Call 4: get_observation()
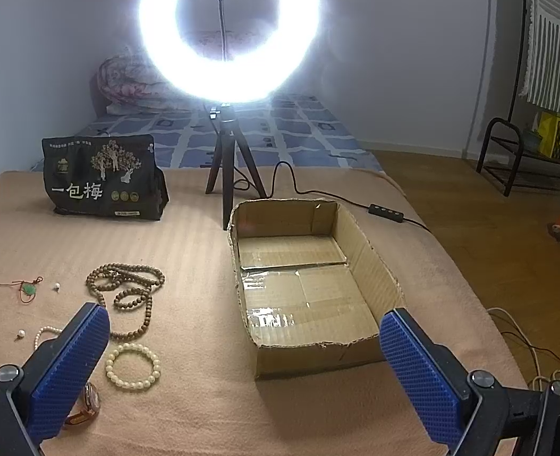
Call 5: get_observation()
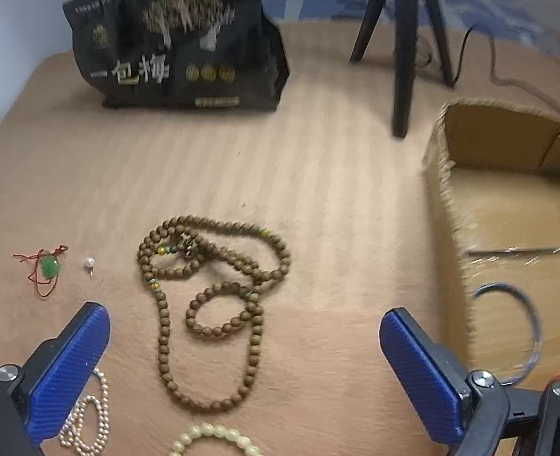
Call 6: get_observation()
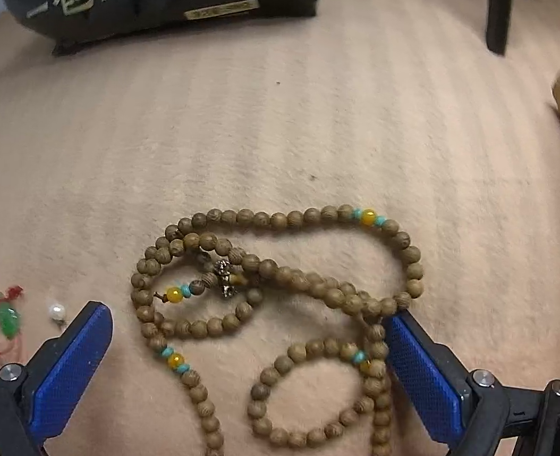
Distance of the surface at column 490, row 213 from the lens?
115 mm.
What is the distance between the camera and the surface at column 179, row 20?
171 mm.
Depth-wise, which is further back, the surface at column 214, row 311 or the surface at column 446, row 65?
The surface at column 446, row 65.
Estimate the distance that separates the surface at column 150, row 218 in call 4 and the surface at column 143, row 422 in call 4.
365 mm.
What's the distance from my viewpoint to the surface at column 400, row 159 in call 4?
1847 mm.
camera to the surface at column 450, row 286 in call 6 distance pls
109 mm.
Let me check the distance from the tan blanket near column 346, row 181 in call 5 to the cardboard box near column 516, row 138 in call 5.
151 mm.
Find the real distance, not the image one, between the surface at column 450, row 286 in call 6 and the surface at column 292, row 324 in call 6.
61 mm.
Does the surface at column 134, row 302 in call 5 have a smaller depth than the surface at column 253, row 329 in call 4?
Yep.
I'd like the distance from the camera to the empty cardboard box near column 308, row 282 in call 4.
432 mm.
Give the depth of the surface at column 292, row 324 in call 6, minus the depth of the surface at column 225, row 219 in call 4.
-431 mm.
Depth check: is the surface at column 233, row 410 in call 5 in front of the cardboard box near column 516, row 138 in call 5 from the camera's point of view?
Yep.
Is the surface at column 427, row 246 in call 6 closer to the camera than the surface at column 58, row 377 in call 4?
Nope.
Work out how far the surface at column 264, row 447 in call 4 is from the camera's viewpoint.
249 mm.
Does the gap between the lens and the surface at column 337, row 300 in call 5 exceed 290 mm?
Nope.
